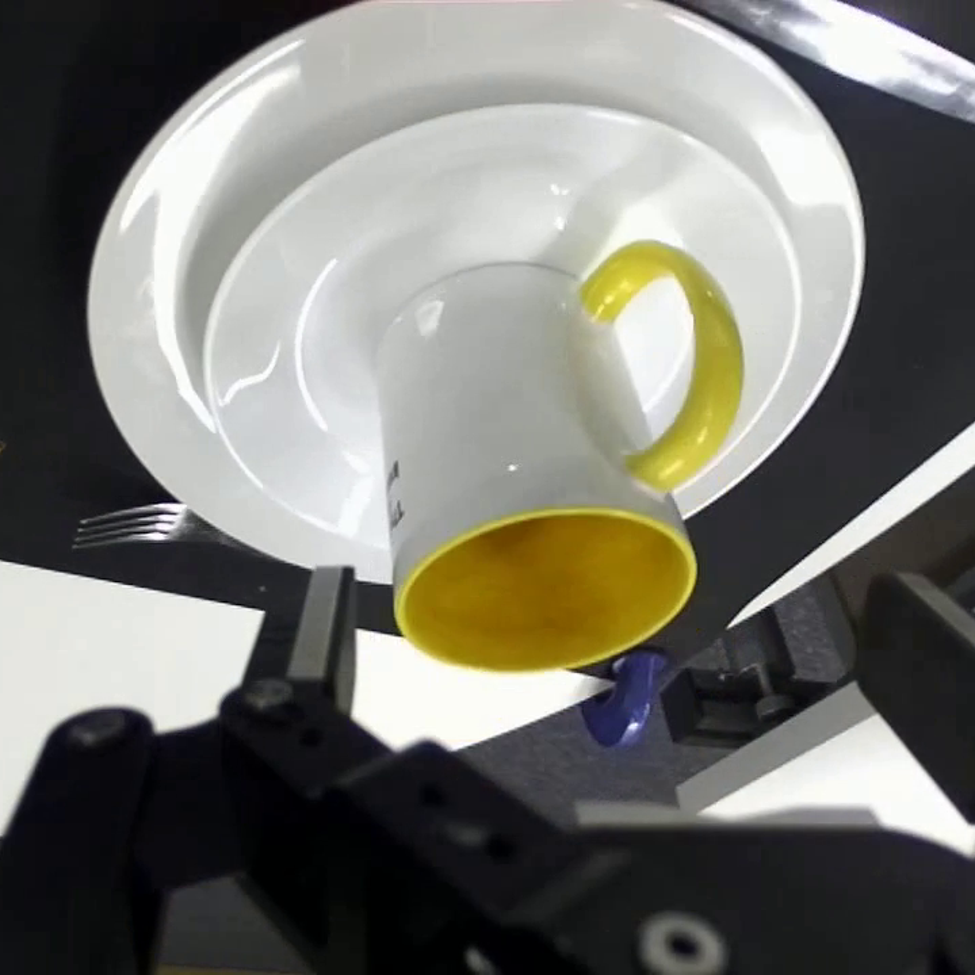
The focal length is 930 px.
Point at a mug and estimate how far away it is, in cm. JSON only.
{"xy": [572, 496], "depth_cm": 22.4}
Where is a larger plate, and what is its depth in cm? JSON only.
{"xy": [385, 65], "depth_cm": 22.3}
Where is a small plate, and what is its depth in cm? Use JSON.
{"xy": [505, 184], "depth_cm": 25.8}
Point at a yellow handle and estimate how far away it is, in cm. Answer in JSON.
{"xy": [649, 262], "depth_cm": 26.2}
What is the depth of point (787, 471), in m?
0.39
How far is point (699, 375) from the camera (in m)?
0.23
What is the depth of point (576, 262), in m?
0.29
